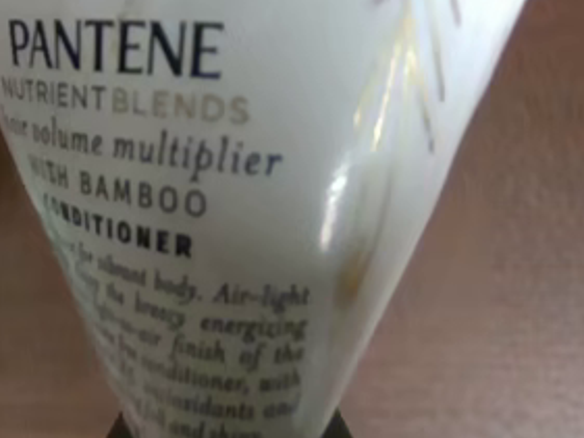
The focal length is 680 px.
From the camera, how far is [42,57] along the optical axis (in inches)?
2.43

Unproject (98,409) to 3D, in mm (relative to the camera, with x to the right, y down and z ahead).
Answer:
(-68, 67, 237)

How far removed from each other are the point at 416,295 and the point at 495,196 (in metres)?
0.043

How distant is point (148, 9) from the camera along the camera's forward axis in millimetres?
59

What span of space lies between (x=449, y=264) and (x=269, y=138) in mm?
185

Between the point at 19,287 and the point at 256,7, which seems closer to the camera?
the point at 256,7

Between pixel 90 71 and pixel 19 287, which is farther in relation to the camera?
pixel 19 287

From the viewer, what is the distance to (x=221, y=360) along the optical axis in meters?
0.065

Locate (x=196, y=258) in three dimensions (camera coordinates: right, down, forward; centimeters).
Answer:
(-0.9, 0.4, 6.3)

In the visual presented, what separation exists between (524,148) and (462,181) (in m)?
0.023

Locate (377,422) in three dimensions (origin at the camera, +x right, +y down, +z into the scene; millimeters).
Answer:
(29, 70, 244)

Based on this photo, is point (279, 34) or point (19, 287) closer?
point (279, 34)

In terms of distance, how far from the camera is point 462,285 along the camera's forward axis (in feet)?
0.781

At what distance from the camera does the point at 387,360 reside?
241 mm

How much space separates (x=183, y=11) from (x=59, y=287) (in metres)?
0.189

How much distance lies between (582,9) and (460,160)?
0.206 feet

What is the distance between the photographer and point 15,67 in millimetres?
63

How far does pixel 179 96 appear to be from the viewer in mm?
60

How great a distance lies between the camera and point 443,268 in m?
0.236

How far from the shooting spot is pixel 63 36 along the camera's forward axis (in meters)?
0.061
